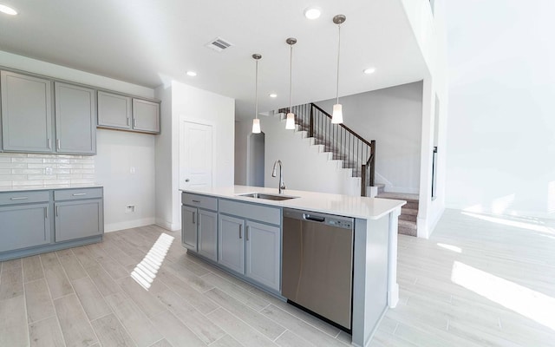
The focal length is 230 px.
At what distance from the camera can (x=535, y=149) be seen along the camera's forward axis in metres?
5.69

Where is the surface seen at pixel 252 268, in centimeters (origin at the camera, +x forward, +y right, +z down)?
(229, -24, 93)

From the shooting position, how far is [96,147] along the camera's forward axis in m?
3.92

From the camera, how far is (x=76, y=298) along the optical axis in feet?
6.98

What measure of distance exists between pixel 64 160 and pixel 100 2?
8.73 ft

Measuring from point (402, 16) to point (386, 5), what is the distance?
0.28m

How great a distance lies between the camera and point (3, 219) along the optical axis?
2879 millimetres

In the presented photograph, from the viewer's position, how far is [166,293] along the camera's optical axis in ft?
7.32

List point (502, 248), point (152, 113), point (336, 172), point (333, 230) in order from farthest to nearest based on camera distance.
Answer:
point (336, 172) > point (152, 113) > point (502, 248) > point (333, 230)

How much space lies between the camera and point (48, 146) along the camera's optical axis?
3.34 metres

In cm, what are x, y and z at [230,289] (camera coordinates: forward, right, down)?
(233, -47, 115)

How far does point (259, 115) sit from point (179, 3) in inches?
193

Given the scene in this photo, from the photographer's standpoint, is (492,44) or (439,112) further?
(492,44)

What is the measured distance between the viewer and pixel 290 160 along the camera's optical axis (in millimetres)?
6508

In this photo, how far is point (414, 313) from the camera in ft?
6.45

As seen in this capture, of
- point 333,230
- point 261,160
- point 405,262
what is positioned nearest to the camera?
point 333,230

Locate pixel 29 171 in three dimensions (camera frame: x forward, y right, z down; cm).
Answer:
(340, -361, -3)

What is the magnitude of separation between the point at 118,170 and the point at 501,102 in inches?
353

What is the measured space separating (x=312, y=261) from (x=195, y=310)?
3.57 feet

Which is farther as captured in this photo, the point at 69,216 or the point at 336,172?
the point at 336,172

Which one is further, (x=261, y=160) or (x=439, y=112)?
(x=261, y=160)

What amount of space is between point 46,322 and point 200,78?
3.65 metres

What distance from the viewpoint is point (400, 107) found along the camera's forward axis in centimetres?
606
